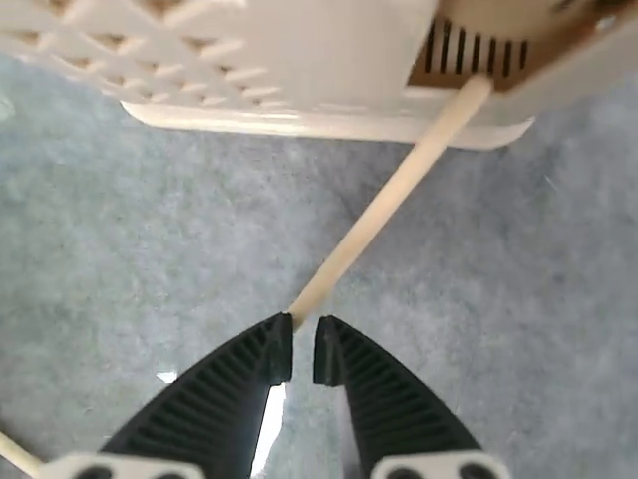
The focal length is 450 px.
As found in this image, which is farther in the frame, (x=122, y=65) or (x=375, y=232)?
(x=375, y=232)

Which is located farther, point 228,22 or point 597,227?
point 597,227

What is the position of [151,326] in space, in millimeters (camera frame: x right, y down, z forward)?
(-65, 31, 163)

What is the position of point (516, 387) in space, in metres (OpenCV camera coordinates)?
(0.064, 0.051, 0.155)

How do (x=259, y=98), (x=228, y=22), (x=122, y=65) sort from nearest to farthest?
1. (x=228, y=22)
2. (x=122, y=65)
3. (x=259, y=98)

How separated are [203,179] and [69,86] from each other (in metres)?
0.057

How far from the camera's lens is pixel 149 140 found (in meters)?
0.156

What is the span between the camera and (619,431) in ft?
0.506

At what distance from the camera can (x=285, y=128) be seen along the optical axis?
14.5 cm

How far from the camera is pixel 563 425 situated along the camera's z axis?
0.156 meters

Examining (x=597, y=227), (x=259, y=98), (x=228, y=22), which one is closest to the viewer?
(x=228, y=22)

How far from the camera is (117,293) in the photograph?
16.3 cm

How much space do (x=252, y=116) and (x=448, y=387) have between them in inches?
4.45

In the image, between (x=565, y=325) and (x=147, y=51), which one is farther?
(x=565, y=325)

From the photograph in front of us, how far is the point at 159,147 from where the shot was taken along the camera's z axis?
0.156 m

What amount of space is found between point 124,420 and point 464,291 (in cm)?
13.3

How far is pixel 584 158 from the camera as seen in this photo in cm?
14.6

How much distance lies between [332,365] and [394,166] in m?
0.072

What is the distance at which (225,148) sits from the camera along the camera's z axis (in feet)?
0.507

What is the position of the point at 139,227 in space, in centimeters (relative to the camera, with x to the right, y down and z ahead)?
(-6.8, -0.5, 16.0)

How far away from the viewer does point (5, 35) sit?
0.261ft

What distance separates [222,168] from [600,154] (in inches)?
4.91

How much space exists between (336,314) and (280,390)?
0.114 feet
